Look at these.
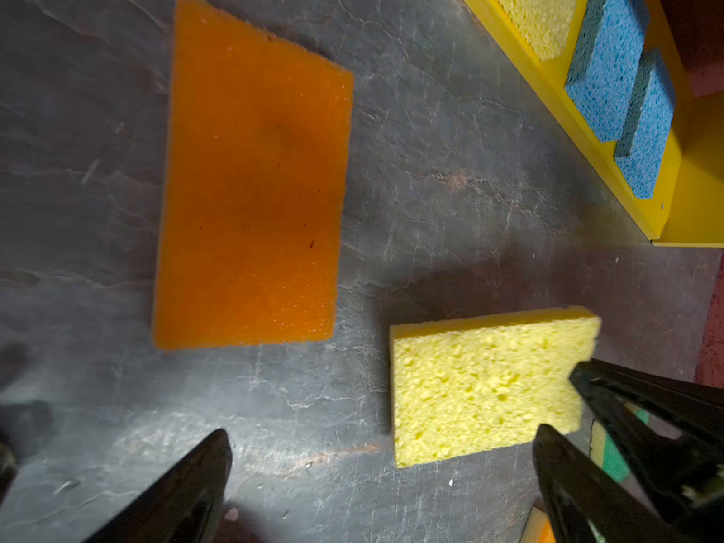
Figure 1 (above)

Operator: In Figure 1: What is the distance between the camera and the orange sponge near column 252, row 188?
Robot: Depth: 12.1 cm.
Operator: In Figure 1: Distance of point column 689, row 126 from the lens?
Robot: Maybe 38.3 cm.
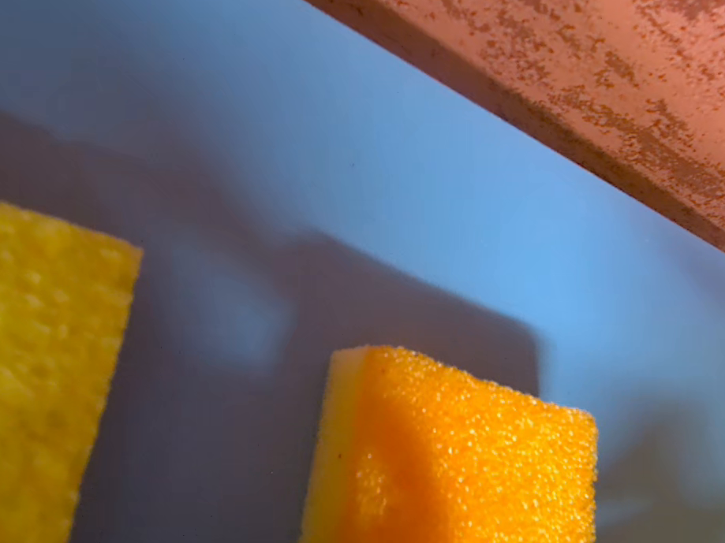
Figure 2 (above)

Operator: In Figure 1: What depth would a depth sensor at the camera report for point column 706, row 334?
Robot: 59.6 cm, roughly.
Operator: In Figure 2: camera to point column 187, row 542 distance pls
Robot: Maybe 9.6 cm.
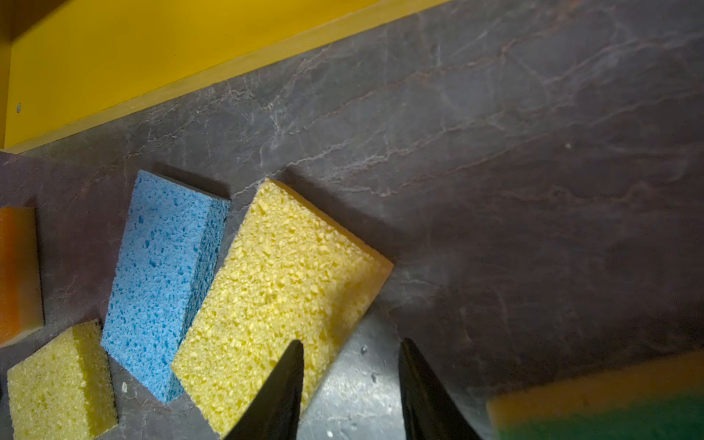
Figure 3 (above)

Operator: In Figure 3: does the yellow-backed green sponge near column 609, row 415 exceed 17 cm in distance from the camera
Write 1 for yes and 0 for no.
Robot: 0
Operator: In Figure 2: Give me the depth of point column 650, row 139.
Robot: About 26.0 cm.
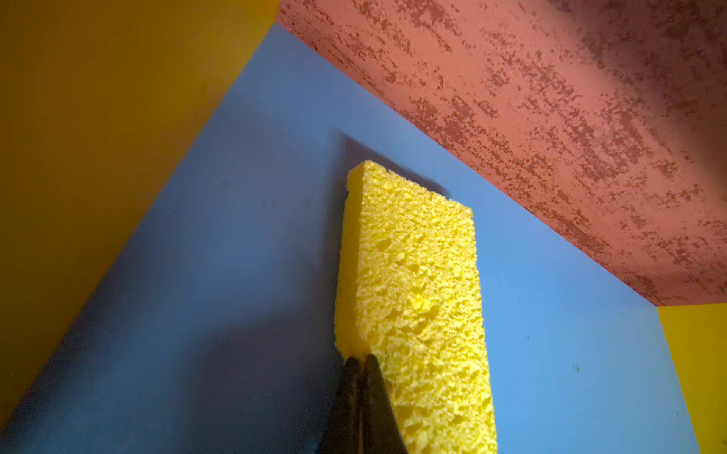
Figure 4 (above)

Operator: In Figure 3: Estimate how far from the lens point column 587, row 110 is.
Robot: I'd say 9.2 cm.
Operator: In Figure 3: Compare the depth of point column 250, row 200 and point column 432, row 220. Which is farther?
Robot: Point column 250, row 200, by depth.
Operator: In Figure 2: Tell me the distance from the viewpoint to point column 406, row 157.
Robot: I'd say 14.1 cm.
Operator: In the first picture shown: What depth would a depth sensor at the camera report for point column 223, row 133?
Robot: Maybe 11.5 cm.
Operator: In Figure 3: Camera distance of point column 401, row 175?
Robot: The camera is 11.6 cm from point column 401, row 175.
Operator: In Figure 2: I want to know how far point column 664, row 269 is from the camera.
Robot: Somewhere near 20.4 cm.
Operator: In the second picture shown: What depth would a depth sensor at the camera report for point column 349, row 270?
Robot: It's roughly 12.6 cm from the lens.
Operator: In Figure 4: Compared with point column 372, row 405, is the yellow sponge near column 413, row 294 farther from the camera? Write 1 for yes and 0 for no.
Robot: 1
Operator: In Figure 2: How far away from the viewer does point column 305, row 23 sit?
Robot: Close to 13.2 cm.
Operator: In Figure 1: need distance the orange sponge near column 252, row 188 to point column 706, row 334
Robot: ~92.0 cm
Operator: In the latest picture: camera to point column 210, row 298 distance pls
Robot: Estimated at 8.7 cm.
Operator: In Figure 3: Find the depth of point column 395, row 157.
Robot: Depth: 11.8 cm.
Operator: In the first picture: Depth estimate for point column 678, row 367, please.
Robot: 49.0 cm, roughly.
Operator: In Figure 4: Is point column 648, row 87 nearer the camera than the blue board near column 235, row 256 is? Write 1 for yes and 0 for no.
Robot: 0
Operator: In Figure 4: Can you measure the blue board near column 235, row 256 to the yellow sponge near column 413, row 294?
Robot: 7.2 cm or so.
